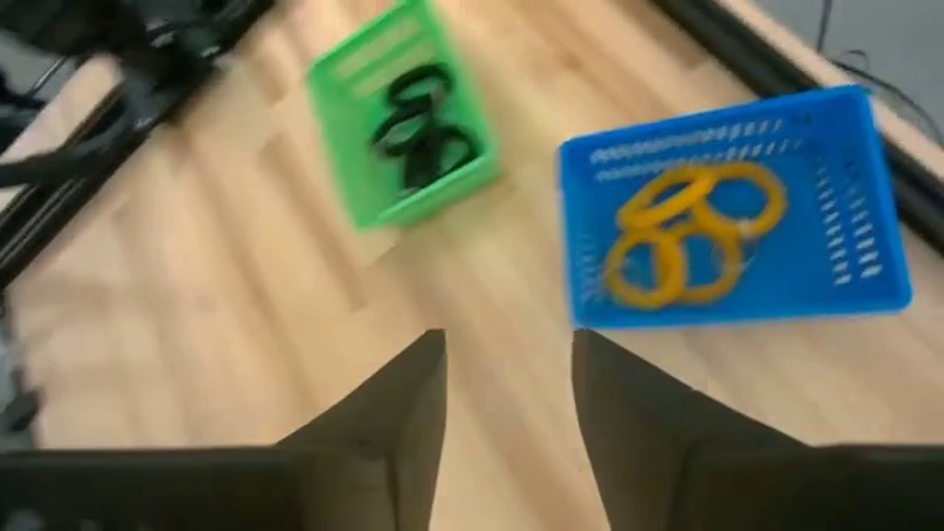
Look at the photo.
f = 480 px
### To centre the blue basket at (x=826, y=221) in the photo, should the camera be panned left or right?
Right.

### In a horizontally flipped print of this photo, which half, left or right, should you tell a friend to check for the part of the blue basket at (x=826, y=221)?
Left.

